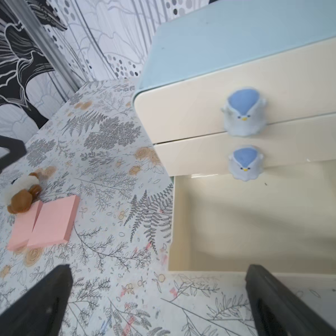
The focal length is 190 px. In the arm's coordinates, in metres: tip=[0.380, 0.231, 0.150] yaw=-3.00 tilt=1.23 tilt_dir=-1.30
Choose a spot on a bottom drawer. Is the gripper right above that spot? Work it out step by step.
Bottom drawer: at (271, 222)
Where the gripper would land: (204, 315)
Error right in the image ≈ 0.088 m
Error up in the image ≈ 0.076 m
Image right, in the arm's axes = (cos(yaw), sin(yaw)) = (cos(-3.00), sin(-3.00)) = (-0.990, -0.141)
Image up, in the arm's axes = (-sin(yaw), cos(yaw)) = (0.141, -0.990)
Move = error right × image right + error up × image up = 0.088 × (-0.990, -0.141) + 0.076 × (0.141, -0.990) = (-0.076, -0.088) m
Goal = tip + move = (0.380, 0.231) + (-0.076, -0.088) = (0.304, 0.143) m
Distance to move = √((-0.076)² + (-0.088)²) = 0.116 m
Lined up (within 0.02 m)? 0.116 ≥ 0.02, so no
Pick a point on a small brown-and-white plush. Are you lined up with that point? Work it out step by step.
Small brown-and-white plush: at (23, 195)
Where the gripper would land: (204, 315)
Error right in the image ≈ -0.325 m
Error up in the image ≈ 0.188 m
Image right, in the arm's axes = (cos(yaw), sin(yaw)) = (cos(-3.00), sin(-3.00)) = (-0.990, -0.141)
Image up, in the arm's axes = (-sin(yaw), cos(yaw)) = (0.141, -0.990)
Move = error right × image right + error up × image up = -0.325 × (-0.990, -0.141) + 0.188 × (0.141, -0.990) = (0.348, -0.140) m
Goal = tip + move = (0.380, 0.231) + (0.348, -0.140) = (0.728, 0.091) m
Distance to move = √(0.348² + (-0.140)²) = 0.375 m
Lined up (within 0.02 m)? 0.375 ≥ 0.02, so no
